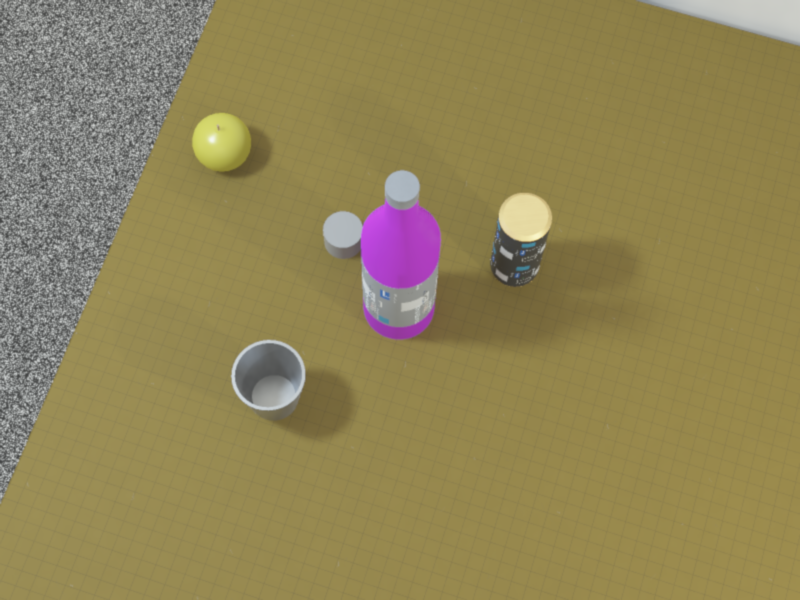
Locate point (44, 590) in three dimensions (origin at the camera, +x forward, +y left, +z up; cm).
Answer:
(140.6, 35.4, -28.9)

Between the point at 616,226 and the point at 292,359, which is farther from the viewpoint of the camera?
the point at 616,226

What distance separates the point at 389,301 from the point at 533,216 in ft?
0.547

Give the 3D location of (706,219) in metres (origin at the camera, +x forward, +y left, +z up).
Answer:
(1.556, -0.337, 0.089)

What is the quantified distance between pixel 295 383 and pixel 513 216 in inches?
11.19

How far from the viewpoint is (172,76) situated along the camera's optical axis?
2558 millimetres

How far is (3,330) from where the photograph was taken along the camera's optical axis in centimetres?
238.3

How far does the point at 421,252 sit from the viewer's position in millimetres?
1317

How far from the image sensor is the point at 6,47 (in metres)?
2.575

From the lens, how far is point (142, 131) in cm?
251.8

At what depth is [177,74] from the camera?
2.559 meters

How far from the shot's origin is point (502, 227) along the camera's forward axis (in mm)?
1408

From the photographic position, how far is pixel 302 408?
147.5cm

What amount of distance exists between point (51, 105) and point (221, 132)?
3.654 feet

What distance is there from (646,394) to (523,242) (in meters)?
0.221

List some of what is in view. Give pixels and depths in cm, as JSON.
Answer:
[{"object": "cylinder", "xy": [342, 235], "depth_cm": 151.1}, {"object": "can", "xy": [520, 239], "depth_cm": 140.3}]

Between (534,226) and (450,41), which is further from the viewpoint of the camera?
(450,41)

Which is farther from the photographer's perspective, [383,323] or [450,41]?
[450,41]
